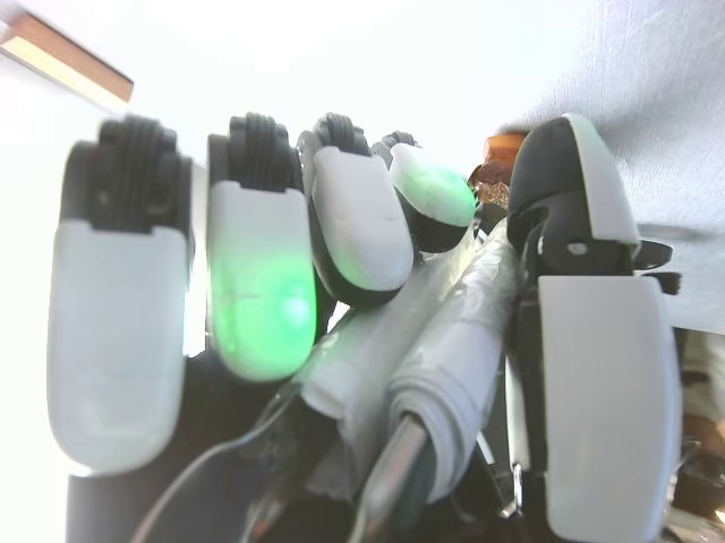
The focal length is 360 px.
Q1. Compare the depth of the spot at pixel x=369, y=67 and the spot at pixel x=475, y=135. Which is farther? Answer in a sentence.
A1. That's the spot at pixel x=475, y=135.

Q2. Can you tell how far the spot at pixel x=351, y=50 is from the camera? Tell me briefly.
A2. Depth: 15.6 cm.

Q3. The spot at pixel x=529, y=76 is less than 30 cm from camera, true? Yes or no?
A3. yes

Q4. What's the camera depth reading for the spot at pixel x=502, y=100? Tell me briefly.
A4. 16.0 cm.

Q5. Is the spot at pixel x=677, y=236 more remote from the camera than the spot at pixel x=683, y=53? Yes or no?
A5. yes

Q6. How far are the spot at pixel x=475, y=135 and the spot at pixel x=529, y=76 from each other? Tell me briefly.
A6. Close to 4.9 cm.

